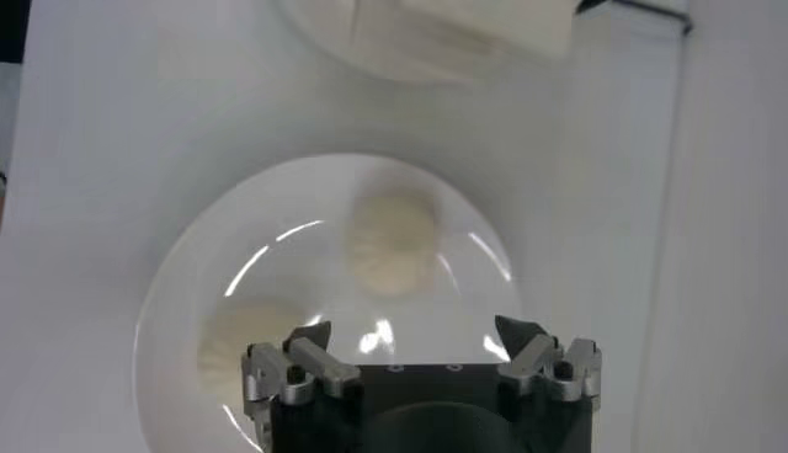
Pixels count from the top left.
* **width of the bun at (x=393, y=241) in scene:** 83 millimeters
